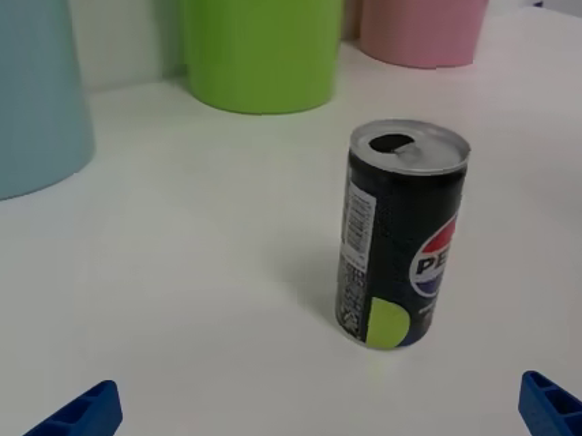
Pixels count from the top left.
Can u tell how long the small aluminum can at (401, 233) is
11.3 cm
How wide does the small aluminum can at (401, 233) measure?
5.0 cm
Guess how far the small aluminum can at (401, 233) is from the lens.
22.9 cm
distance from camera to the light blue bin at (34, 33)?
33.2 cm
